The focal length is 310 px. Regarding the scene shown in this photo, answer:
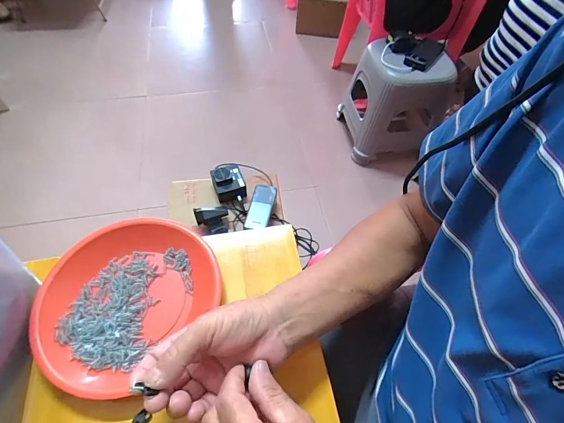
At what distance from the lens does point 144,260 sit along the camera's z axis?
395 millimetres

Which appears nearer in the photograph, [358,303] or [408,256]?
[358,303]

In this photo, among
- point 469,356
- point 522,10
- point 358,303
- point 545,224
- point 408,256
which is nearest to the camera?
point 545,224

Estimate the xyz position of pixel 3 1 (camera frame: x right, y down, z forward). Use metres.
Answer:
(-1.600, -1.206, 1.803)

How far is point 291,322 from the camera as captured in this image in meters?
0.29

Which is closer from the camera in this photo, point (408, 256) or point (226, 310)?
point (226, 310)

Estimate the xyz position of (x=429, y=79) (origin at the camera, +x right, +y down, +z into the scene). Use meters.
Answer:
(0.458, -0.409, 0.975)

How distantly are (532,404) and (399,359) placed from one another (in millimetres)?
157

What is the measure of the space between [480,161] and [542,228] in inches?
2.62

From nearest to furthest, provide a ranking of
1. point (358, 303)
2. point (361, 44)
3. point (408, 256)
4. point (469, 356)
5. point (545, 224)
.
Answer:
point (545, 224)
point (469, 356)
point (358, 303)
point (408, 256)
point (361, 44)

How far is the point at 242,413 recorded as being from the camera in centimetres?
22.1

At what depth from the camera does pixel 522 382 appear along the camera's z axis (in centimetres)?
19.0

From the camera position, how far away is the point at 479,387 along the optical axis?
0.22 m

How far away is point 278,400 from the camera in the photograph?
0.24 metres

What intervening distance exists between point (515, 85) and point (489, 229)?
0.11 metres

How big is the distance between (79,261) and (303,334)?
28.5cm

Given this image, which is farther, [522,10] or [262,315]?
[522,10]

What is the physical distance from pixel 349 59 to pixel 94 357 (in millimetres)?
1613

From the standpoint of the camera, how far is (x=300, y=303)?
0.969 ft

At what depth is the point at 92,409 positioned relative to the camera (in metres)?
0.31

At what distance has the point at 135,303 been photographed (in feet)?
1.19

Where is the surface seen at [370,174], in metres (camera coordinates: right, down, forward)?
(0.328, -0.137, 1.170)

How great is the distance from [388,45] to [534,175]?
976mm
